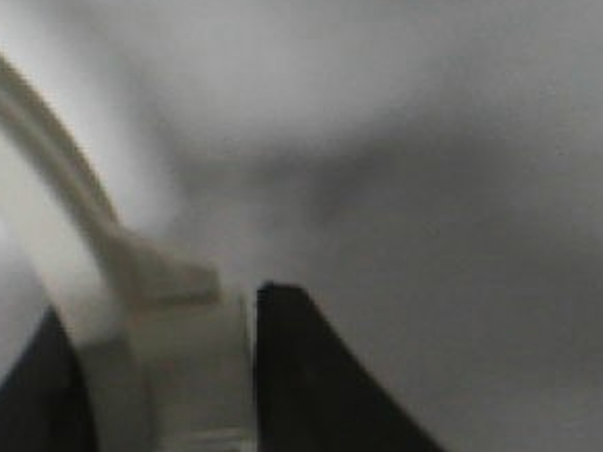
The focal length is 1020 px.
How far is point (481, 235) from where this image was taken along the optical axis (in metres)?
0.145

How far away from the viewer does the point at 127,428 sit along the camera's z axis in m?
0.096

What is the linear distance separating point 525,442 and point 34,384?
0.085m

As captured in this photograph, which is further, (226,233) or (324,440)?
(226,233)

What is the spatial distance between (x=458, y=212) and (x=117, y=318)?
0.188 feet

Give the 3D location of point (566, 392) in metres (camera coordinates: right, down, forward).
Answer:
(0.036, 0.023, 0.153)

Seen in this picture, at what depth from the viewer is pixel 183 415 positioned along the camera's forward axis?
111mm

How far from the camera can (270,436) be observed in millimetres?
86

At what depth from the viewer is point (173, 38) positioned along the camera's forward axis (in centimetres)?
13.5

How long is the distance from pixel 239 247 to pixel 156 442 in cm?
4.0

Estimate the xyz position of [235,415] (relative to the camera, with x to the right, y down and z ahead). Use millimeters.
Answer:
(-7, 20, 111)

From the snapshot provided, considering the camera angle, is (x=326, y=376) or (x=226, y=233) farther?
(x=226, y=233)

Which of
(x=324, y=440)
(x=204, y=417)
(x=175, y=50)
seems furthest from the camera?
(x=175, y=50)

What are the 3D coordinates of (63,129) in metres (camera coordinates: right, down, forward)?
(-0.026, -0.010, 0.110)

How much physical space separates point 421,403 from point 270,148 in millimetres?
43

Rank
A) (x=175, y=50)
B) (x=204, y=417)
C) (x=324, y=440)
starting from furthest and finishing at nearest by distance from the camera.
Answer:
(x=175, y=50) > (x=204, y=417) > (x=324, y=440)

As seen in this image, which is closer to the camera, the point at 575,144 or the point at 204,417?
the point at 204,417

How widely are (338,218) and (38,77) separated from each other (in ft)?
0.151

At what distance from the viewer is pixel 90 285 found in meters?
0.102

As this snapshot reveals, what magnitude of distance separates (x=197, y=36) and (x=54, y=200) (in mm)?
45

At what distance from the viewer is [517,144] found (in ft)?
0.464

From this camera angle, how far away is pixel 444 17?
13.6 centimetres

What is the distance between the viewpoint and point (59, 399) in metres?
0.091
